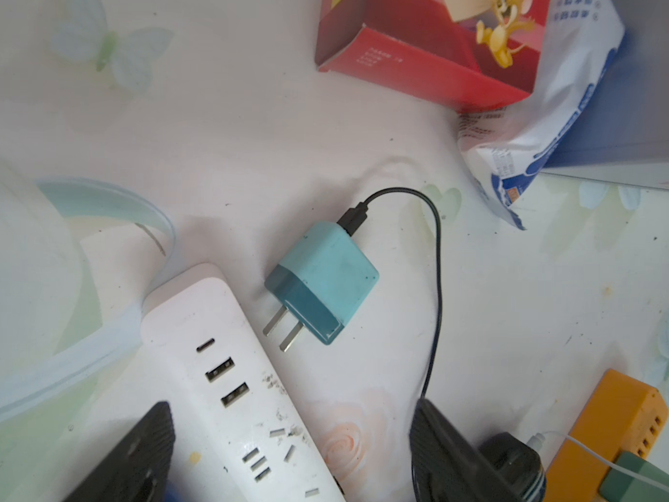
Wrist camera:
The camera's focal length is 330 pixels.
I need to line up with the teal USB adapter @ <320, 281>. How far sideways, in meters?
0.012m right.
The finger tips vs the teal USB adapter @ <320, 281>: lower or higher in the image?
The finger tips are lower in the image.
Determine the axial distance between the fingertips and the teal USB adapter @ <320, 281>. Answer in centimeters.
Close to 6.8cm.
